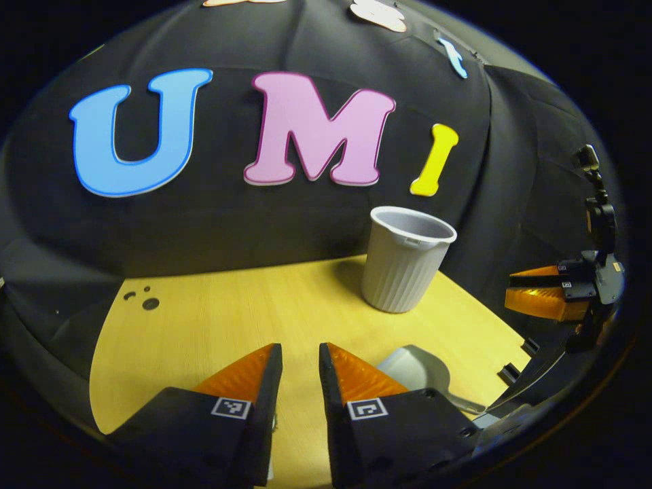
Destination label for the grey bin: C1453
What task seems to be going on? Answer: Tabletop handling with robot grippers
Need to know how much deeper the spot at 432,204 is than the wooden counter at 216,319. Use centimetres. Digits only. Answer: 19.2
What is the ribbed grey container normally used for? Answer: It is normally used for holding rubbish.
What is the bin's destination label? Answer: C1453
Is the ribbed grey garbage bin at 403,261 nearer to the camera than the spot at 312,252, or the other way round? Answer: ribbed grey garbage bin at 403,261
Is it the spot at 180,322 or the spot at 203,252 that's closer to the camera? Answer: spot at 180,322
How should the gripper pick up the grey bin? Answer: Grip it gently by the rim and keep it upright while lifting.
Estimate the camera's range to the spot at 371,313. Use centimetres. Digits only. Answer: 44.8
